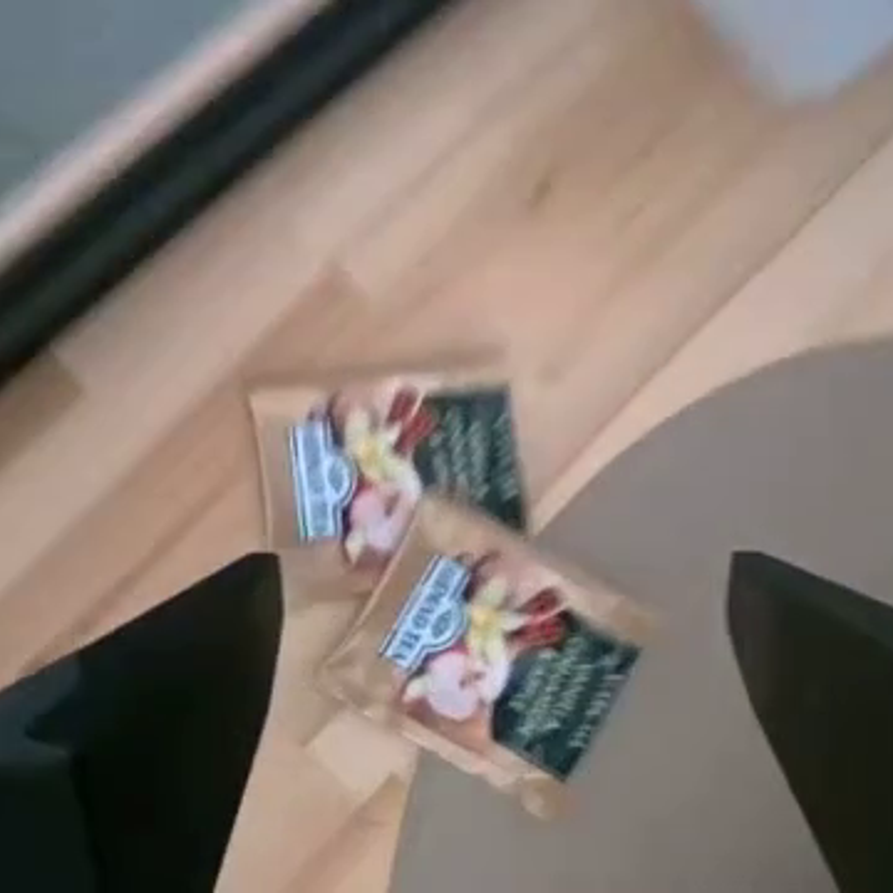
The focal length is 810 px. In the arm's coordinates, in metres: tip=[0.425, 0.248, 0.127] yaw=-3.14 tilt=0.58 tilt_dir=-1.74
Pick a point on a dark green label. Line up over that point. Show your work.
Dark green label: pixel (467, 455)
Going straight down, the gripper lands at: (428, 615)
Offset right in the image ≈ 0.012 m
Offset up in the image ≈ 0.046 m
Image right, in the arm's axes = (cos(yaw), sin(yaw)) = (cos(-3.14), sin(-3.14)) = (-1.000, -0.002)
Image up, in the arm's axes = (-sin(yaw), cos(yaw)) = (0.002, -1.000)
Move = offset right × image right + offset up × image up = 0.012 × (-1.000, -0.002) + 0.046 × (0.002, -1.000) = (-0.012, -0.046) m
New position = tip + move = (0.425, 0.248) + (-0.012, -0.046) = (0.413, 0.202) m
Distance to move = √((-0.012)² + (-0.046)²) = 0.048 m
Lined up already (within 0.02 m)? 0.048 ≥ 0.02, so no
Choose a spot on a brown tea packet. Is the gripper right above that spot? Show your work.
Brown tea packet: pixel (484, 658)
Going straight down, the gripper lands at: (428, 615)
Offset right in the image ≈ 0.017 m
Offset up in the image ≈ -0.012 m
Image right, in the arm's axes = (cos(yaw), sin(yaw)) = (cos(-3.14), sin(-3.14)) = (-1.000, -0.002)
Image up, in the arm's axes = (-sin(yaw), cos(yaw)) = (0.002, -1.000)
Move = offset right × image right + offset up × image up = 0.017 × (-1.000, -0.002) + (-0.012) × (0.002, -1.000) = (-0.017, 0.012) m
New position = tip + move = (0.425, 0.248) + (-0.017, 0.012) = (0.408, 0.260) m
Distance to move = √((-0.017)² + 0.012²) = 0.021 m
Lined up (within 0.02 m)? 0.021 ≥ 0.02, so no
